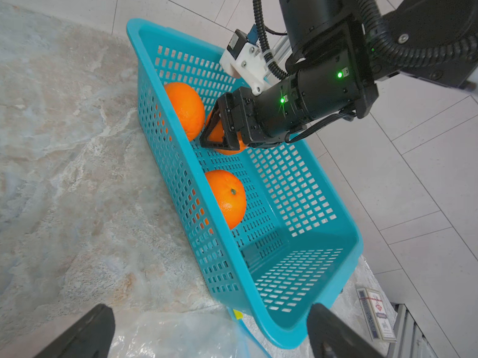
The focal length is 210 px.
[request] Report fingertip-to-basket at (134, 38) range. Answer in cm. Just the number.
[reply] 25.2
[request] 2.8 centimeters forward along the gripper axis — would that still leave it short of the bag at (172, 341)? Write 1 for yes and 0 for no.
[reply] 1
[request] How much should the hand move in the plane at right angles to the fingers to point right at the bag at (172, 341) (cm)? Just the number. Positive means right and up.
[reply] (-3.8, -13.2)
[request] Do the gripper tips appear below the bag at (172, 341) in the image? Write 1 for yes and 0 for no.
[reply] 0
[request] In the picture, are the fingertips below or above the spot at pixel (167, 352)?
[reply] above
